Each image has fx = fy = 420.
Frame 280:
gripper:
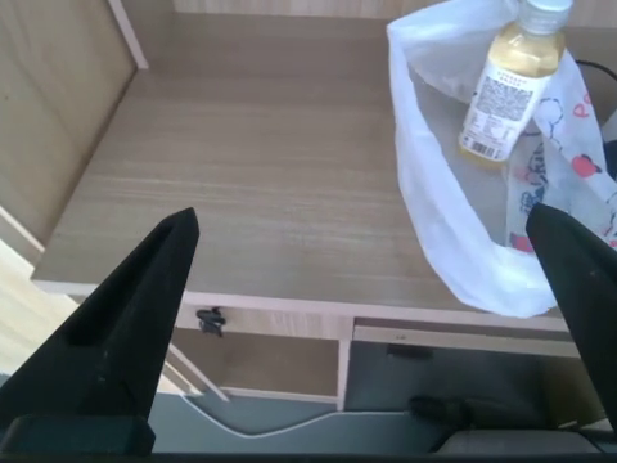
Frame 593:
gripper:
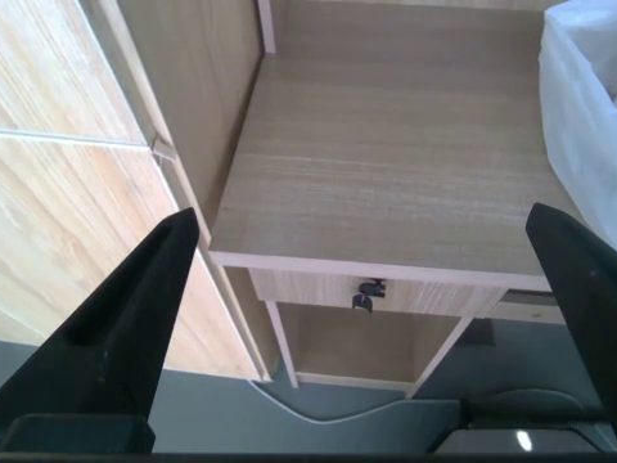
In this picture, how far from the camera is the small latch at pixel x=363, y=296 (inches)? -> 18.2 inches.
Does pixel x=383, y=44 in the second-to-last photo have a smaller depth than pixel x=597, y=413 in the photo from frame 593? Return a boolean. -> True
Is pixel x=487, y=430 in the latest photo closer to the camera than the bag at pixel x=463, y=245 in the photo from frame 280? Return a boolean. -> False
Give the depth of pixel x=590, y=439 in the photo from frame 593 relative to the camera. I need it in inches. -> 37.4 inches.
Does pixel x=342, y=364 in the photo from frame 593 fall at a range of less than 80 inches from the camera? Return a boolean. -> True
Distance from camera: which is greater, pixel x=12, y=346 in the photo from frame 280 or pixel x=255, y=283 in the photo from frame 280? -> Pixel x=12, y=346 in the photo from frame 280.
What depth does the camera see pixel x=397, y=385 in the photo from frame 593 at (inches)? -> 37.8 inches.
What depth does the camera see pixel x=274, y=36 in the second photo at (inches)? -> 23.1 inches.
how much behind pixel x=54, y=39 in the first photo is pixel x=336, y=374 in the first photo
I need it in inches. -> 19.3 inches.
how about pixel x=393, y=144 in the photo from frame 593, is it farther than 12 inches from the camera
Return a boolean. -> True
